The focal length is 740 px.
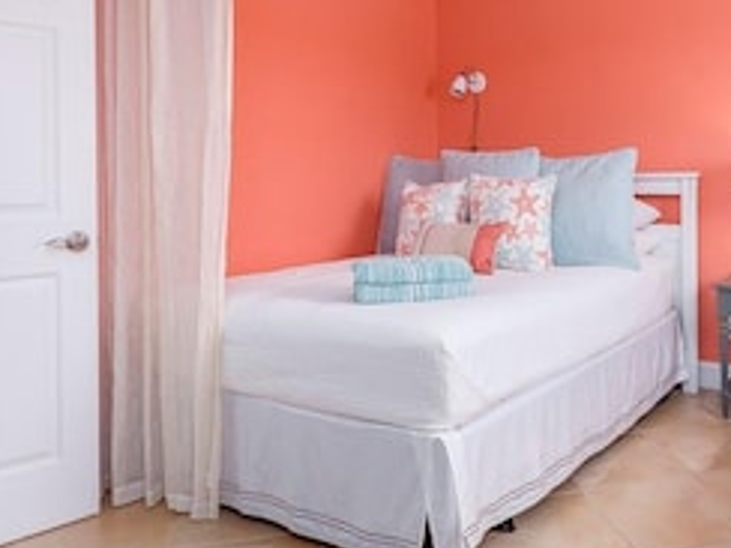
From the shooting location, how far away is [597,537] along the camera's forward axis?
238 cm

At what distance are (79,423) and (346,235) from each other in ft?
5.51

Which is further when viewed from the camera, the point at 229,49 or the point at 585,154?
the point at 585,154

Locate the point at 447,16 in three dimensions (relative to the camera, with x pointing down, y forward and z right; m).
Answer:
(-1.65, 4.50, 0.54)

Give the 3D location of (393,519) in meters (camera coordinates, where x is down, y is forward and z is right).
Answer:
(0.68, 2.28, 0.11)

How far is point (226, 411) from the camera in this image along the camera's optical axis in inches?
107

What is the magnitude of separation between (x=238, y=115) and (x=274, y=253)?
0.68m

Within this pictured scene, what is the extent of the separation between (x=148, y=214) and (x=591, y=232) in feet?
6.22

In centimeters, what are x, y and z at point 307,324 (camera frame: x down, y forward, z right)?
(14, 244, -15)

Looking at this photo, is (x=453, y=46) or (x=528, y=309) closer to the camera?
(x=528, y=309)

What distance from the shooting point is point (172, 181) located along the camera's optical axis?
2.69m

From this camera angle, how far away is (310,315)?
2.45 m

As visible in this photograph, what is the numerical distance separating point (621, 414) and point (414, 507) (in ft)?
4.08

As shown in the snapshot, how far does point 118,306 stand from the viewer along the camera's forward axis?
2828mm

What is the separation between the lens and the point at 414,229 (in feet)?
11.4

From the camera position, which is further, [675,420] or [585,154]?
[585,154]

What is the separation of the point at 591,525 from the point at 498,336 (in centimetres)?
73

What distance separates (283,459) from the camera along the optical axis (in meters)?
2.57

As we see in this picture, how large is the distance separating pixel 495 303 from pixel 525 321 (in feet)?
0.37

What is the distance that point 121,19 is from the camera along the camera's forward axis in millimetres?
2707

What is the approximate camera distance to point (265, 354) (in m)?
2.56

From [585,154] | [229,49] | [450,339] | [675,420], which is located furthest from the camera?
[585,154]

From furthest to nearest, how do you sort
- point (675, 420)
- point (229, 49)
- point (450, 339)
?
point (675, 420)
point (229, 49)
point (450, 339)
